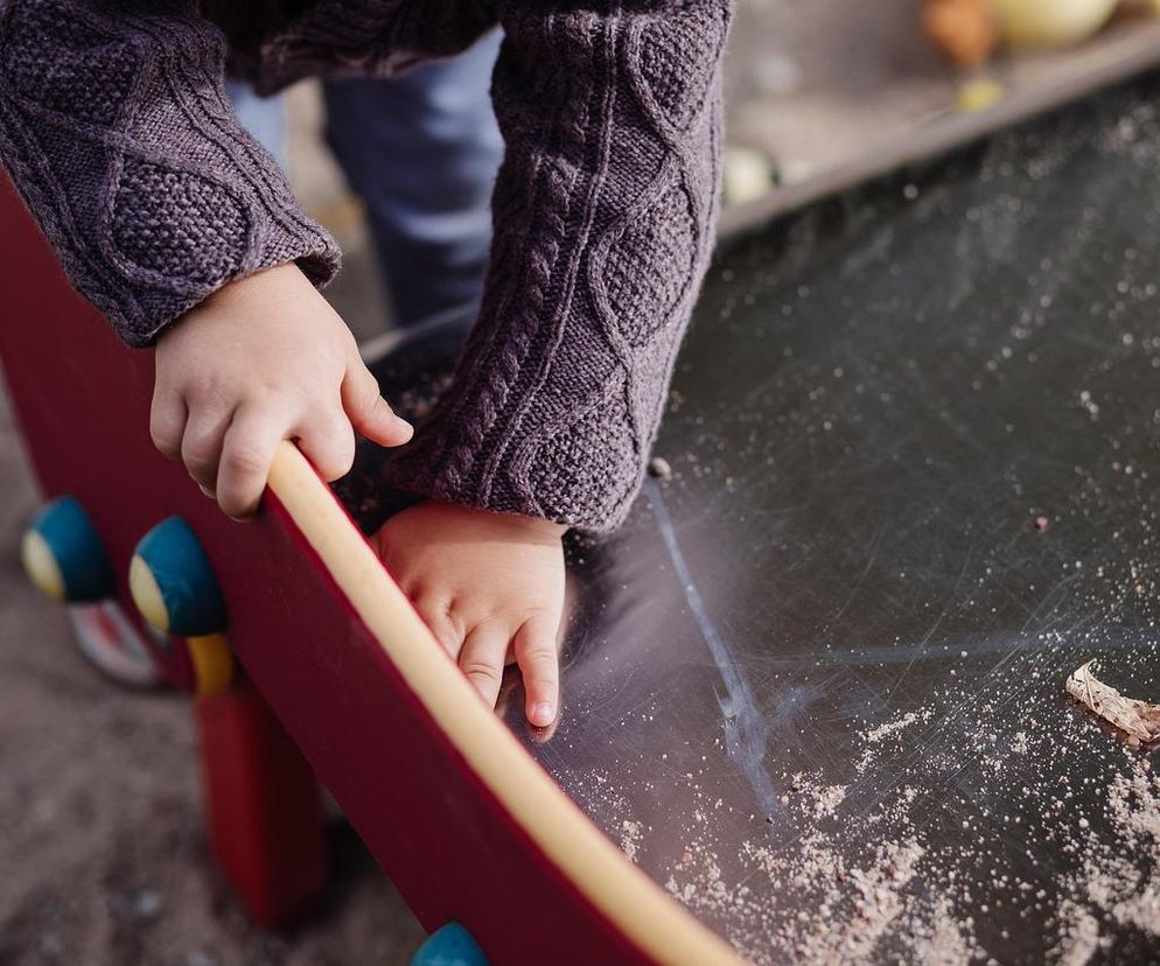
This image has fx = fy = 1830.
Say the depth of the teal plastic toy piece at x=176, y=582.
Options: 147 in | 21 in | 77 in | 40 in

21 in

